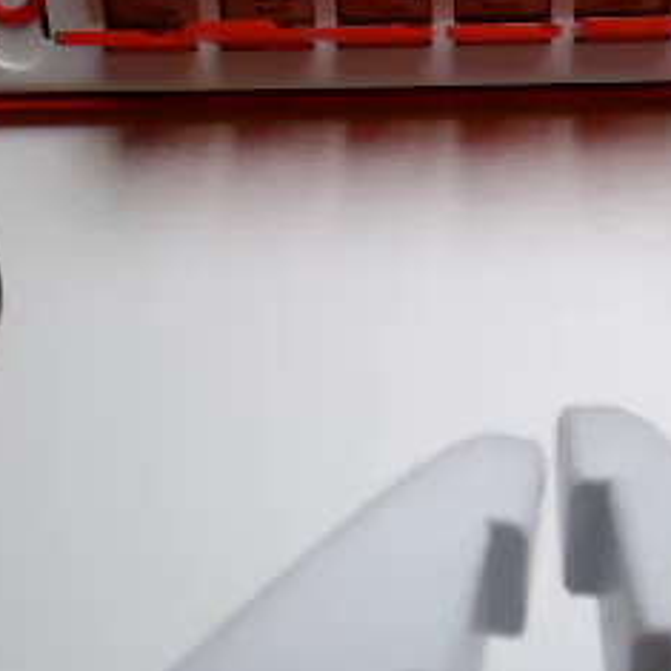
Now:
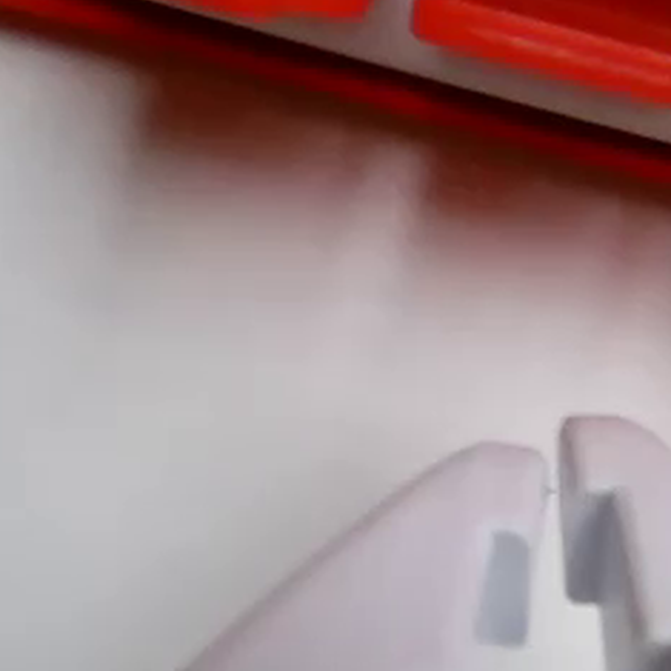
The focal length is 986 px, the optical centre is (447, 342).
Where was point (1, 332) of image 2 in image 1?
[81, 223]
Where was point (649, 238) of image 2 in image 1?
[327, 132]
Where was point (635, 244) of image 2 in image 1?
[321, 135]
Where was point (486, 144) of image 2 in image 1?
[257, 117]
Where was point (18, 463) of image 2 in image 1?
[96, 264]
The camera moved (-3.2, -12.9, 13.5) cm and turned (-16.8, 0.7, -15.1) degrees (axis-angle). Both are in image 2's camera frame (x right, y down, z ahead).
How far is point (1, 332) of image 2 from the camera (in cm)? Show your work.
Same point in image 1: (81, 223)
Lens distortion: small
Without the rotation = (81, 223) rotated by (16.8, -0.7, 15.1) degrees = (119, -196)
Shift in y = -196 - 332 = -528 px
Pixels from centre = -196 - 342 = -538 px
Depth = (focal length * move down - pixels from centre * move ahead) / shift = (986 * (-12.9) - (-538) * 13.5) / (-528) = (-12719.4 - (-7263)) / (-528) = -5456.4 / (-528) = 10.3 cm
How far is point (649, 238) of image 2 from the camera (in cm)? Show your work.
Same point in image 1: (327, 132)
Lens distortion: small
Without the rotation = (327, 132) rotated by (16.8, -0.7, 15.1) degrees = (407, -228)
Shift in y = -228 - 238 = -466 px
Pixels from centre = -228 - 342 = -570 px
Depth = (focal length * move down - pixels from centre * move ahead) / shift = (986 * (-12.9) - (-570) * 13.5) / (-466) = (-12719.4 - (-7695)) / (-466) = -5024.4 / (-466) = 10.8 cm
